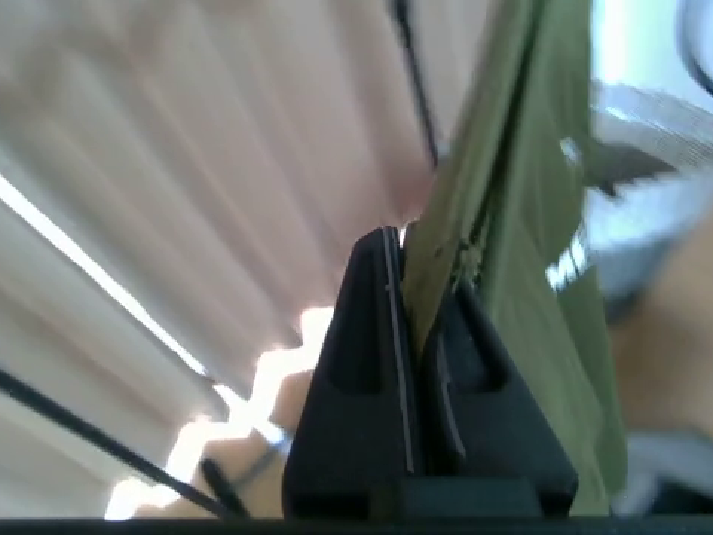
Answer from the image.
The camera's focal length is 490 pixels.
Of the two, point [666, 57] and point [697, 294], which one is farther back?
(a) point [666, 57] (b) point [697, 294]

a

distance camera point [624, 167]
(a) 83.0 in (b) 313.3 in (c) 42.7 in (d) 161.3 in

c

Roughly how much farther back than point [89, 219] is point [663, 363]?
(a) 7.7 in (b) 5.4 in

a

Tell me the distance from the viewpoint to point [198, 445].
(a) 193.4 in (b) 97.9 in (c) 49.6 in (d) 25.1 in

c

